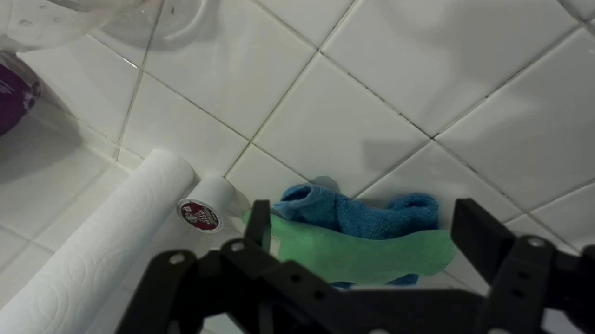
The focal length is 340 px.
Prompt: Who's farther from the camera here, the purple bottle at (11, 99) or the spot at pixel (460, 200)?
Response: purple bottle at (11, 99)

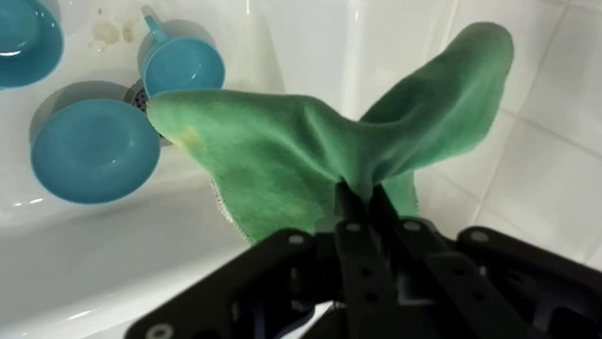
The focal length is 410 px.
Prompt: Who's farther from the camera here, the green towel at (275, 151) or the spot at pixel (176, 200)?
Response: spot at pixel (176, 200)

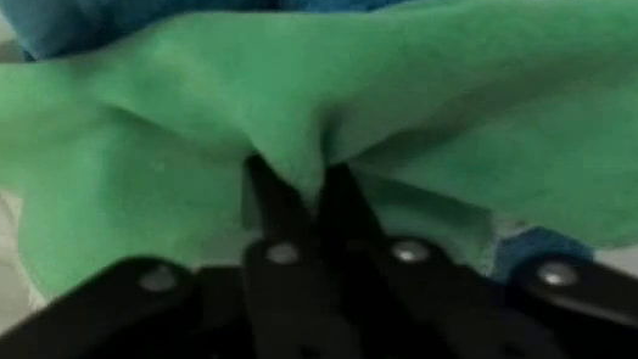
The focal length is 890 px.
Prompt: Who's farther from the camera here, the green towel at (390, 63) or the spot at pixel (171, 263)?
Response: green towel at (390, 63)

